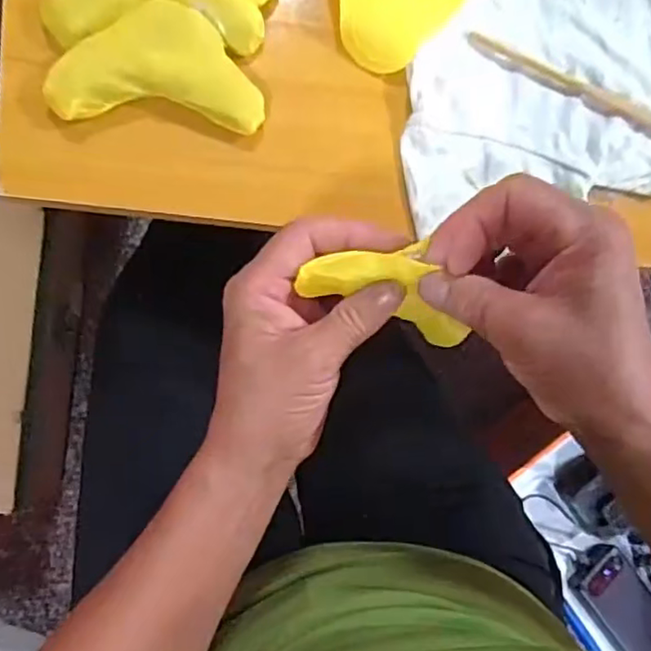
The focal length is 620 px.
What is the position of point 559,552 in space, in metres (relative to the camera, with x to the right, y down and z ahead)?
(0.268, 0.260, 0.679)

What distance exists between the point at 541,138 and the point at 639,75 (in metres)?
0.076

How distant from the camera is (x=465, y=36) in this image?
390 millimetres

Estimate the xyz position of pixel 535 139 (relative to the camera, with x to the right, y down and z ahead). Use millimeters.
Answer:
(125, -107, 390)

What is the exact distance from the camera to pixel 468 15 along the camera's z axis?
0.390 metres

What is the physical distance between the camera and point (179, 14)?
351 millimetres

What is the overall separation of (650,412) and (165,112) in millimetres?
284

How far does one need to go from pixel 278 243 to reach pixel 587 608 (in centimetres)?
60.4

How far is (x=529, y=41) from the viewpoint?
15.63 inches

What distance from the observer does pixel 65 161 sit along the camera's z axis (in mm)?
348

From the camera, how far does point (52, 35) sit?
35.3cm

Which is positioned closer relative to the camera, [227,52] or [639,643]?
[227,52]

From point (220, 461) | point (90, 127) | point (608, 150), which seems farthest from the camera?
point (608, 150)

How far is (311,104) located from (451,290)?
0.164 meters

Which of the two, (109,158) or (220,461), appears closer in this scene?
(220,461)

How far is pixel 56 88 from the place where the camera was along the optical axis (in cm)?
34.1

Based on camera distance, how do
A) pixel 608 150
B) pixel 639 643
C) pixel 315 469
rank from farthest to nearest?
1. pixel 639 643
2. pixel 315 469
3. pixel 608 150

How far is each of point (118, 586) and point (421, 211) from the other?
0.261 meters

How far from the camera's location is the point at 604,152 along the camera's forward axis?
393mm

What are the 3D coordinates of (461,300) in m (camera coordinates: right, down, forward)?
(0.058, -0.009, 0.272)

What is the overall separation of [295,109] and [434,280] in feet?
0.506

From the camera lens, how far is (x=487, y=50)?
0.391 m

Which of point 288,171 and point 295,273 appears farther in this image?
point 288,171
